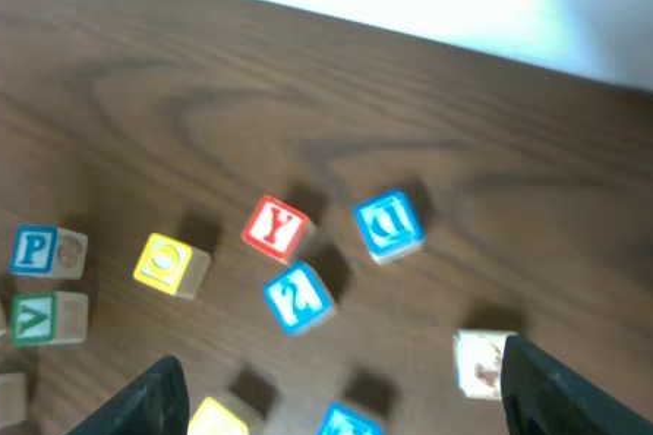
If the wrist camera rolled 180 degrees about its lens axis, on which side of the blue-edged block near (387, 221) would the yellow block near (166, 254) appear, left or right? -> right
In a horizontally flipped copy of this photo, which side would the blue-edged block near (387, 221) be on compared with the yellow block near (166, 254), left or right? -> left
